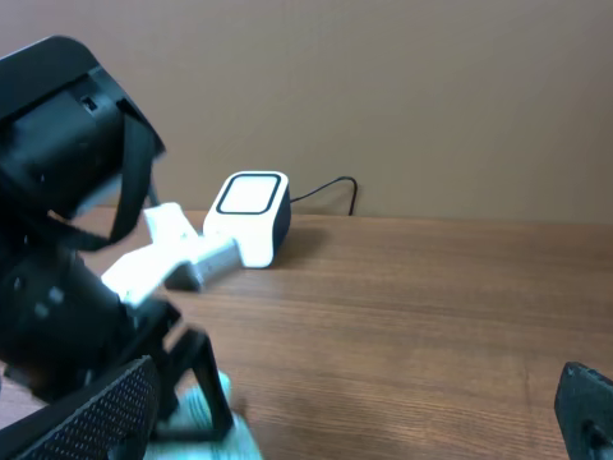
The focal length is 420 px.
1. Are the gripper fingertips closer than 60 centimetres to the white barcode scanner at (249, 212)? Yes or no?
Yes.
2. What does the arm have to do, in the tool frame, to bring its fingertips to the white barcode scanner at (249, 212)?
Left 13.4 centimetres, then down 12.1 centimetres, then forward 39.4 centimetres.
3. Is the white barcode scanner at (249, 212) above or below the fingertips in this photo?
Above.
